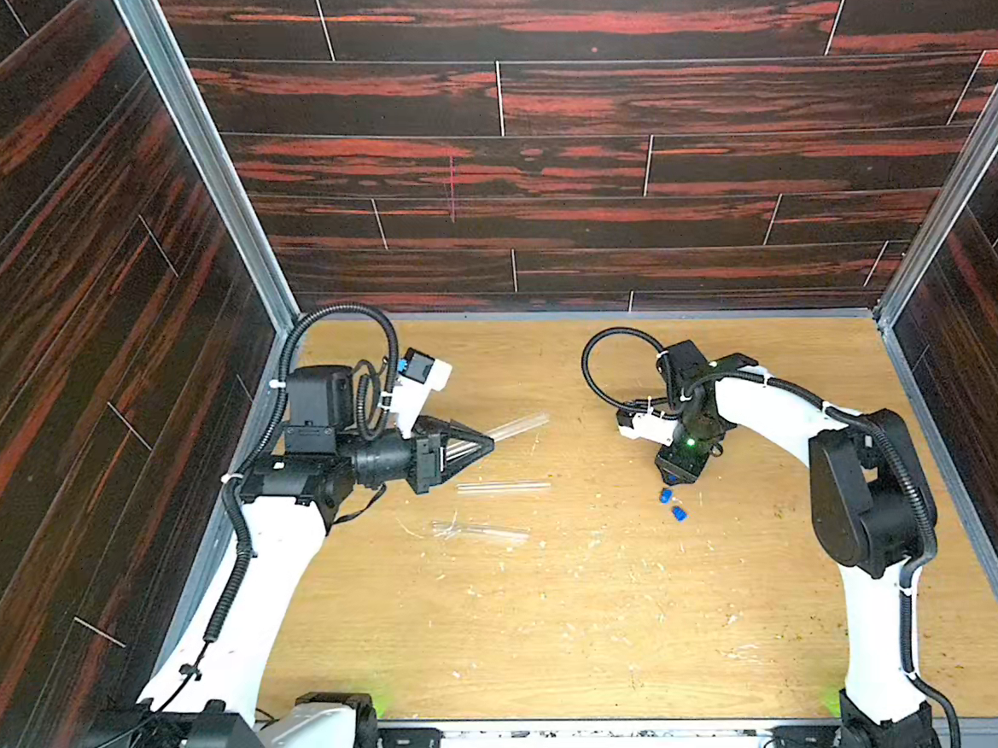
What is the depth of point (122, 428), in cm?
80.7
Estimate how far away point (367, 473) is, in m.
0.65
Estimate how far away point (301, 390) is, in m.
0.60
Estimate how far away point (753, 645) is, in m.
0.84
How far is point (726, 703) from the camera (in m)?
0.80
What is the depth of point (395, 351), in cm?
64.4
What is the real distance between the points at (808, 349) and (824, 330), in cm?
5.3
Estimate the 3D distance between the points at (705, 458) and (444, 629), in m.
0.43
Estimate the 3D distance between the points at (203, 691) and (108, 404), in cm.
51.7
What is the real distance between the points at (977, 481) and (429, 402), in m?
0.88
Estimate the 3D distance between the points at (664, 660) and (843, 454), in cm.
42.4
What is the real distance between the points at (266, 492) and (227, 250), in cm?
71.1
